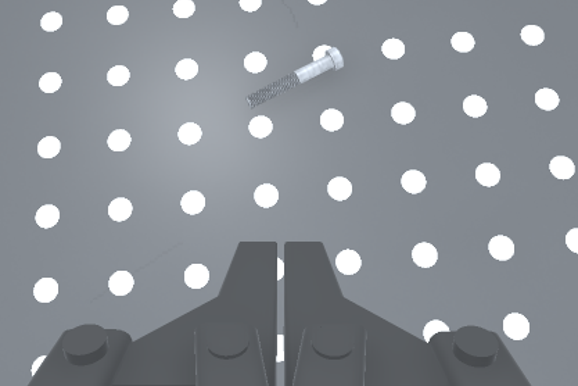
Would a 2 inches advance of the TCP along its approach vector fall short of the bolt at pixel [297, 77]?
Yes.

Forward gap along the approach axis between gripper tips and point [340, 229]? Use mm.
About 65 millimeters.

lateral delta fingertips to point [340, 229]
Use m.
Right: 0.015 meters.

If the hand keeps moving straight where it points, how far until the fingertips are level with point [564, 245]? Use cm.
About 6.0 centimeters.

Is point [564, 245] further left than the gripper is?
No.

